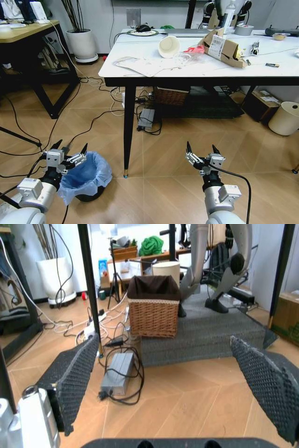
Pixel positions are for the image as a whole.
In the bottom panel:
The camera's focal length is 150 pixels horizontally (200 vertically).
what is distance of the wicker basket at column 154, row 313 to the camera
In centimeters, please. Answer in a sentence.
It's 91.6 cm away.
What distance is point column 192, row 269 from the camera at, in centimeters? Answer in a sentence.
Its depth is about 97.5 cm.
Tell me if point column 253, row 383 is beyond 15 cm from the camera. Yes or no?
No
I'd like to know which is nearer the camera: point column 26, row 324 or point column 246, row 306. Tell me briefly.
Going with point column 246, row 306.
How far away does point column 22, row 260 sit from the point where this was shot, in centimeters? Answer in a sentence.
The depth is 234.7 cm.
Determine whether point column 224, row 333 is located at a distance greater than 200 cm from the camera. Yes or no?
No
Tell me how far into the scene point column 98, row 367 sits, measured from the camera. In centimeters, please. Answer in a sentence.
That's 103.4 cm.
